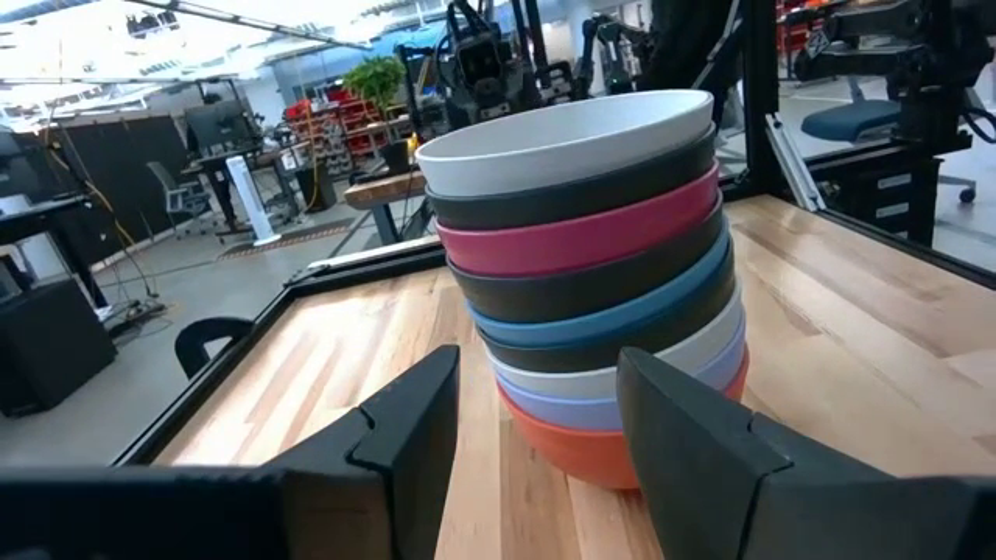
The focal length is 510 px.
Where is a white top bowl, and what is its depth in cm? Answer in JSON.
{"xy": [526, 156], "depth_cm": 19.7}
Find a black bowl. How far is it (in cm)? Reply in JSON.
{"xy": [576, 199], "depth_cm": 20.2}
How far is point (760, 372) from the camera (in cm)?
37.5
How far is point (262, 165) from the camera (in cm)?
532.2
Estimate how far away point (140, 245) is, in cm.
493.0
